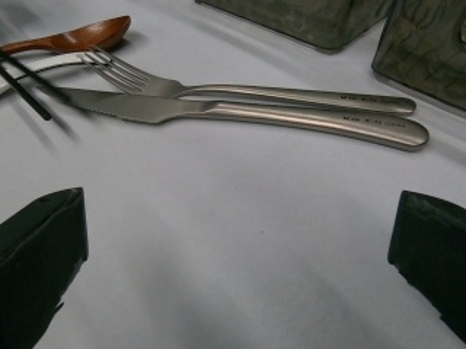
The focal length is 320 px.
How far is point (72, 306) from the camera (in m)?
0.12
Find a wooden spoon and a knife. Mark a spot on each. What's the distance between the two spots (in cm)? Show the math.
Wooden spoon: pixel (104, 32), depth ≈ 23.2 cm
Knife: pixel (391, 131), depth ≈ 15.1 cm
Gap across the image ≈ 18.3 cm
Depth gap = 23.2 − 15.1 = 8.1 cm
Distance = √(gap across the image² + depth gap²) = √(18.3² + 8.1²) = 20.0 cm
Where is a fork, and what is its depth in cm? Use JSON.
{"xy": [133, 80], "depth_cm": 20.9}
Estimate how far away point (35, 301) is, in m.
0.06
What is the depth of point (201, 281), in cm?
12.3
